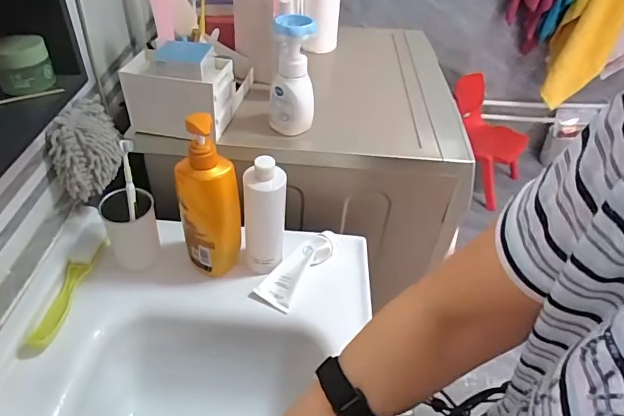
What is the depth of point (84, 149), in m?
0.66
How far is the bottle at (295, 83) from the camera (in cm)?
71.6
